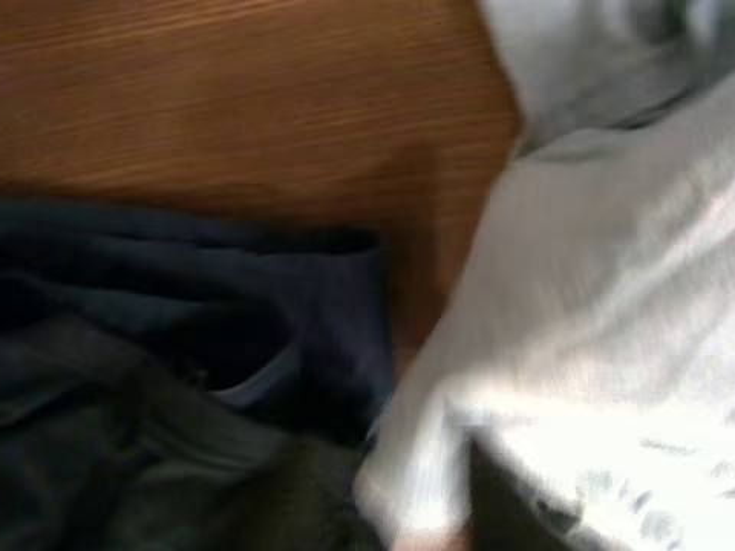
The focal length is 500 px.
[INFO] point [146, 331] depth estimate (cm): 22.3
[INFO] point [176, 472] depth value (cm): 19.4
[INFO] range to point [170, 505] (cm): 19.4
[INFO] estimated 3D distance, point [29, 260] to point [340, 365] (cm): 15.7
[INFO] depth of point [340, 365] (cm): 20.8
